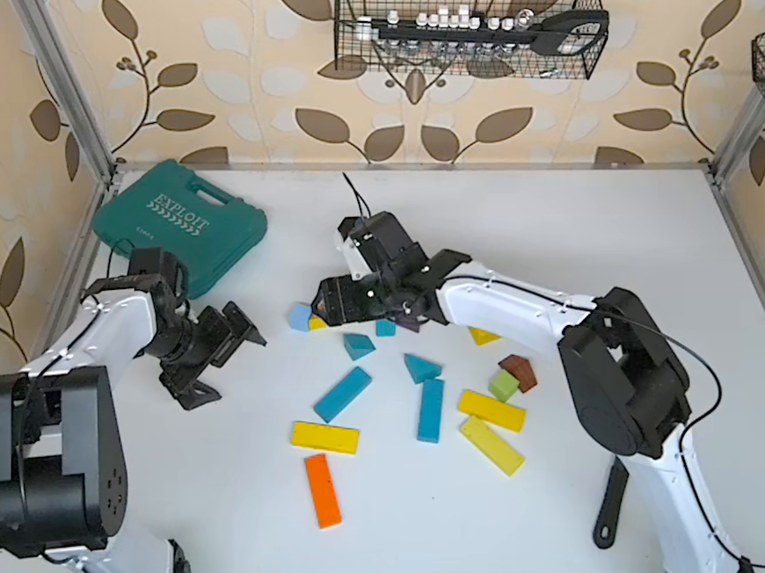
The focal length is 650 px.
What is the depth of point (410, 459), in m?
0.886
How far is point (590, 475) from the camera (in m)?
0.870
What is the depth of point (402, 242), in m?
0.792
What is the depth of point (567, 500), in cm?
84.5
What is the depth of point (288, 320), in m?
1.019
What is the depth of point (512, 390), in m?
0.926
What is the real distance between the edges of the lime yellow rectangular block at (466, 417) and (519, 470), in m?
0.096
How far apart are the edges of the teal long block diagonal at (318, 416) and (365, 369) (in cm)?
9.6
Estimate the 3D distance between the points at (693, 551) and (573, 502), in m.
0.233
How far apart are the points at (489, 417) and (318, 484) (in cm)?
25.2
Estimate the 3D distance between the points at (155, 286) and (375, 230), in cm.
25.8
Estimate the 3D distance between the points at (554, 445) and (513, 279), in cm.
33.6
